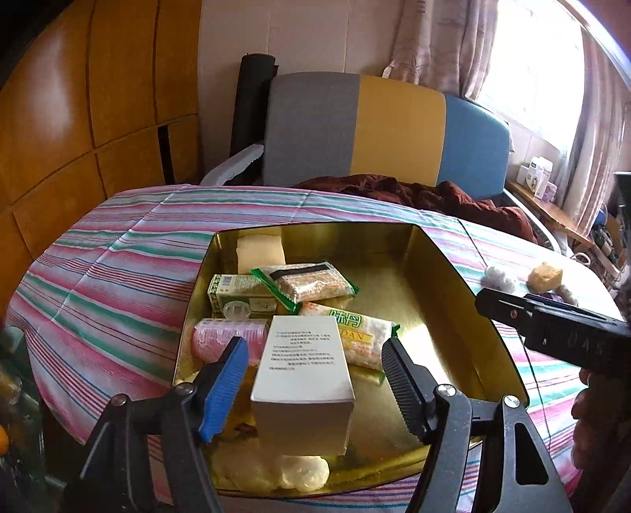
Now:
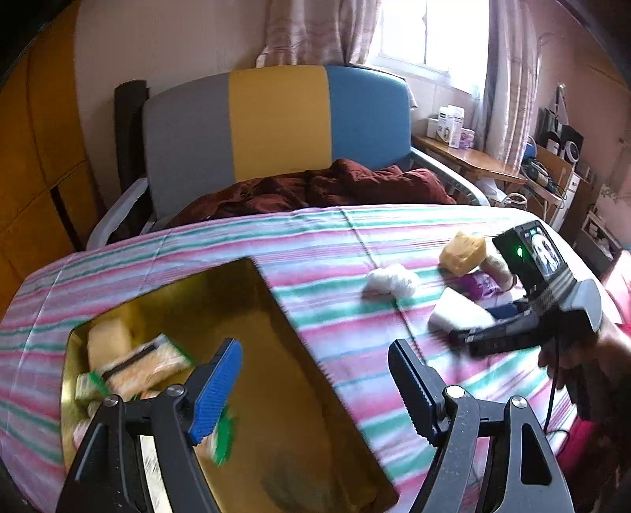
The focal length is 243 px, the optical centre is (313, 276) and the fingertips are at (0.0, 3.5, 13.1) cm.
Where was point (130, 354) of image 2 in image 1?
[298, 266]
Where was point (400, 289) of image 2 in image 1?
[508, 283]
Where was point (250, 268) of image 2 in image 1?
[415, 232]
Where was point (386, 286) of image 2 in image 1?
[499, 279]
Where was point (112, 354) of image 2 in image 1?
[271, 261]
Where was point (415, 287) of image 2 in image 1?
[516, 287]
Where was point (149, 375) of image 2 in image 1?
[324, 286]
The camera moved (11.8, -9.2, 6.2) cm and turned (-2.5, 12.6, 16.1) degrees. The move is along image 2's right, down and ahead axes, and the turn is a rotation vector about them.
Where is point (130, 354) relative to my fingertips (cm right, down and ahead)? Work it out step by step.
Match in image 1: (298, 266)
Lens distortion: too large to triangulate
Estimated depth ≈ 19.0 cm
Right of the camera ≈ -19.1 cm
Down from the camera ≈ 8.1 cm
From the fingertips = (right, down, depth) − fingertips = (-19.1, 8.1, 19.0) − (0.0, 3.5, 13.1) = (-19.1, 4.6, 5.9) cm
Would closing now pinch that exact spot? no
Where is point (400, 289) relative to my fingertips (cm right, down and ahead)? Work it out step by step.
Match in image 1: (508, 283)
Lens distortion: too large to triangulate
Estimated depth ≈ 28.0 cm
Right of the camera ≈ 10.5 cm
Down from the camera ≈ 1.5 cm
From the fingertips = (right, down, depth) − fingertips = (10.5, 1.5, 28.0) − (0.0, 3.5, 13.1) = (10.5, -2.0, 14.9) cm
Would closing now pinch that exact spot? no
